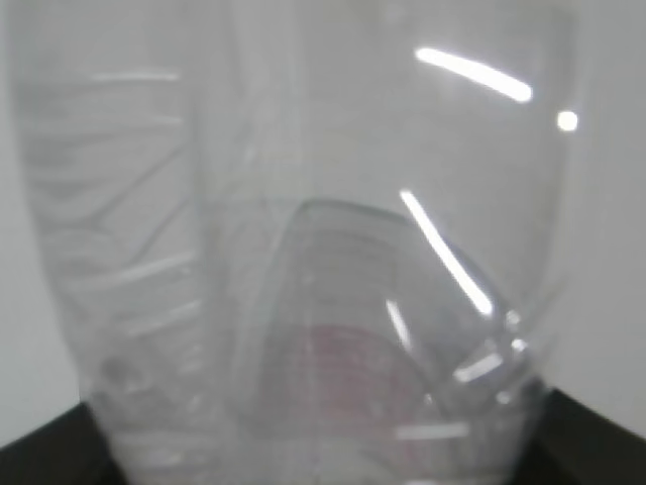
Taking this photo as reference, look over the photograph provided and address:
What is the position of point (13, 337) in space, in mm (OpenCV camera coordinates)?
(-229, 84, 368)

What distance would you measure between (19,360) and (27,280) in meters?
0.06

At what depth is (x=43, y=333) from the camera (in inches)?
14.87

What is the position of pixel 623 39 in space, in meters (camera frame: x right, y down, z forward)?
(0.201, -0.124, 0.336)

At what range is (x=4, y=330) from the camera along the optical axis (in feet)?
1.19

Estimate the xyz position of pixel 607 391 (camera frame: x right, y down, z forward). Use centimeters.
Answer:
(17.4, 10.3, 30.8)

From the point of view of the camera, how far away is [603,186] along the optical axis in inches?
12.75

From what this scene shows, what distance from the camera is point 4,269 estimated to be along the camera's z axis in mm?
364

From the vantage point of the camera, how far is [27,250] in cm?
37.9

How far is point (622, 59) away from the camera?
1.095 ft

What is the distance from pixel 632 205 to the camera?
322mm

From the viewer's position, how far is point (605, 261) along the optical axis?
318mm

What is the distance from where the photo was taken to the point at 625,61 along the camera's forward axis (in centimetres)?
33.4
